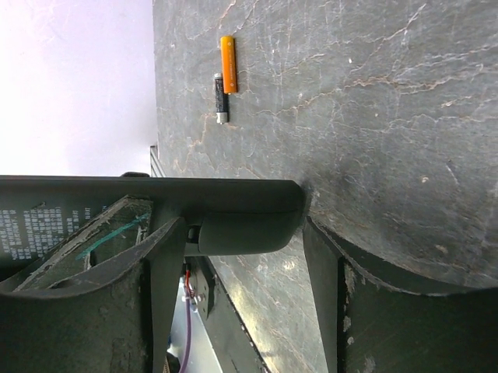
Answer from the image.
Quick check: fingertips to the black-and-silver battery near (222,97), along the approach axis, how far (centimeters)? Round it. 14 centimeters.
Where along the depth axis is the orange battery near (227,43), counting from the camera (centimeters)? Round it. 23 centimeters.
Where does the black-and-silver battery near (222,97) sit laterally compared with the fingertips (centimeters)? Round it. 2 centimeters to the left.
What lateral correction lines the TCP up with the orange battery near (227,43) (centimeters)? Round it. 1 centimeter to the left.
